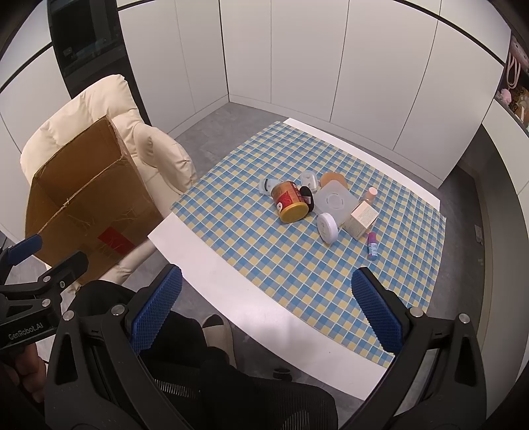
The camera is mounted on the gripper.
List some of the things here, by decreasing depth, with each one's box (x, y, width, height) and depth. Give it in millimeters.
1. beige slipper: [202, 314, 34, 54]; 593 mm
2. orange round lid: [320, 172, 29, 18]; 448 mm
3. clear plastic container: [299, 170, 19, 23]; 447 mm
4. clear plastic container: [258, 178, 25, 18]; 432 mm
5. clear plastic container: [314, 180, 45, 47]; 389 mm
6. black round object: [300, 186, 14, 27]; 386 mm
7. red canister: [271, 181, 38, 42]; 355 mm
8. purple bottle: [367, 232, 11, 29]; 351 mm
9. beige box: [343, 201, 36, 39]; 344 mm
10. white round container: [317, 213, 21, 32]; 335 mm

